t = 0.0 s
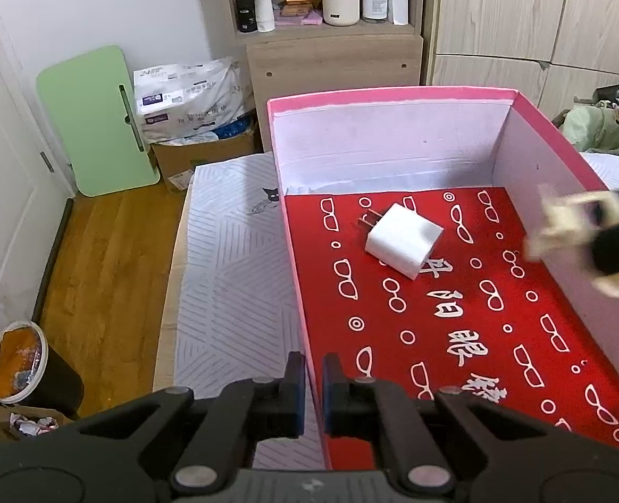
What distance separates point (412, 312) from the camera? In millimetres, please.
249 millimeters
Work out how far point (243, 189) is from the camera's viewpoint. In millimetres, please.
388 millimeters
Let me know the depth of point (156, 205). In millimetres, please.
1400 millimeters
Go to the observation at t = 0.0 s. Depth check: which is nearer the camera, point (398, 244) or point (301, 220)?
Point (398, 244)
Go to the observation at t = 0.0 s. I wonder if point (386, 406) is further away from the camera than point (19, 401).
No
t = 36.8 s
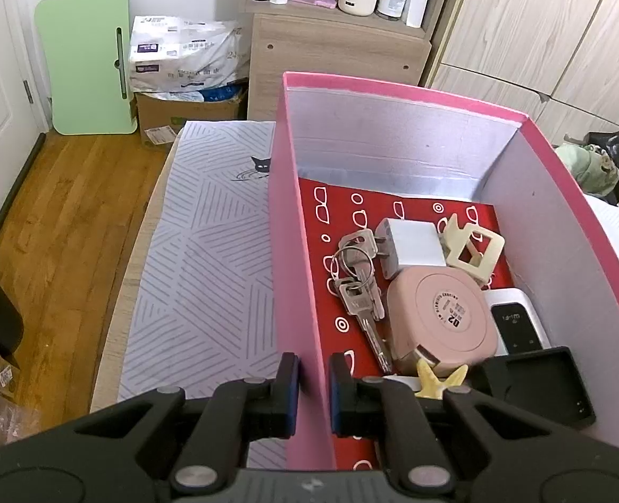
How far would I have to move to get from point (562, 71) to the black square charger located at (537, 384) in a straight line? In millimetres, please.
1101 millimeters
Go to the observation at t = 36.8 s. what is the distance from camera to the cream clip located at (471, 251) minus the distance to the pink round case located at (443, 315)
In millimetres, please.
57 millimeters
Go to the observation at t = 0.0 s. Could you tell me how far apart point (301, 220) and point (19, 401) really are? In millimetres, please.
900 millimeters
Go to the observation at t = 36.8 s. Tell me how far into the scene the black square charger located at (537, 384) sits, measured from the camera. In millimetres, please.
224 millimeters
